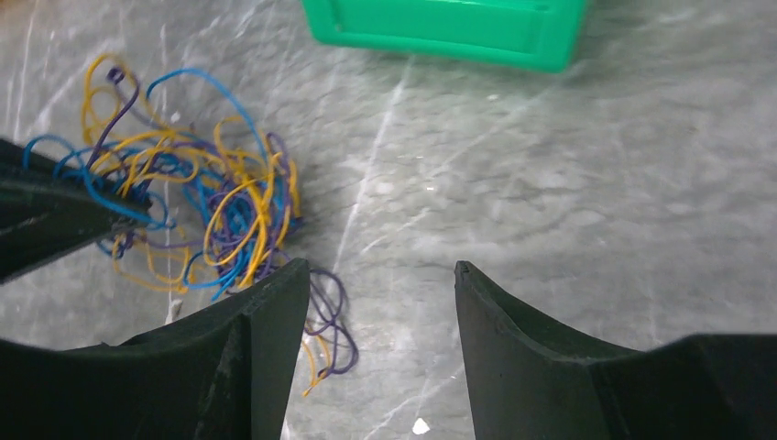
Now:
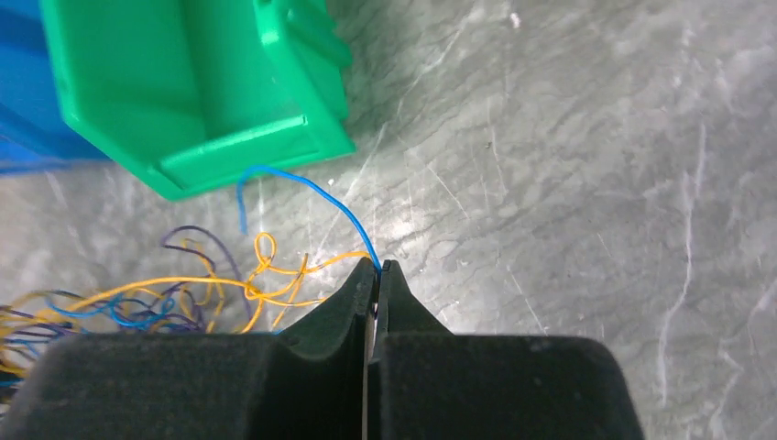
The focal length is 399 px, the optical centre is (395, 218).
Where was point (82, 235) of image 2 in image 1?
[171, 40]
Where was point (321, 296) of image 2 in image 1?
[423, 212]
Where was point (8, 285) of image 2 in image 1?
[67, 62]
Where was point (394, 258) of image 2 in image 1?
[527, 206]
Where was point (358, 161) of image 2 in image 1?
[535, 88]
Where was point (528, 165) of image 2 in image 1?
[727, 169]
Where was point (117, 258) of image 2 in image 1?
[202, 83]
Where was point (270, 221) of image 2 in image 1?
[402, 111]
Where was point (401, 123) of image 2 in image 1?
[606, 67]
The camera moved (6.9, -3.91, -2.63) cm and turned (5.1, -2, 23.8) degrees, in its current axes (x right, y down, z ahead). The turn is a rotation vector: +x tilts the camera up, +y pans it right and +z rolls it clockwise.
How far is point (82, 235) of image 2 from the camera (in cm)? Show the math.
Same point in image 1: (171, 40)
Lens distortion: small
With the camera's turn undone = (171, 40) rotated by (-5.1, 2, -23.8) degrees = (151, 180)
Shift in x = 151 − 82 = 69 px
Pixels from centre = 151 − 395 = -244 px
Depth = (focal length × move right − pixels from centre × move ahead) ÷ shift = (399 × 6.9 − (-244) × (-2.63)) ÷ 69 = (2753.1 − 641.72) ÷ 69 = 2111.38 ÷ 69 = 30.6 cm
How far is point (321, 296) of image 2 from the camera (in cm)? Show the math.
Same point in image 1: (423, 212)
Lens distortion: small
With the camera's turn undone = (423, 212) rotated by (-5.1, 2, -23.8) degrees = (439, 233)
Shift in x = 439 − 321 = 118 px
Pixels from centre = 439 − 395 = 44 px
Depth = (focal length × move right − pixels from centre × move ahead) ÷ shift = (399 × 6.9 − 44 × (-2.63)) ÷ 118 = (2753.1 − (-115.72)) ÷ 118 = 2868.82 ÷ 118 = 24.3 cm
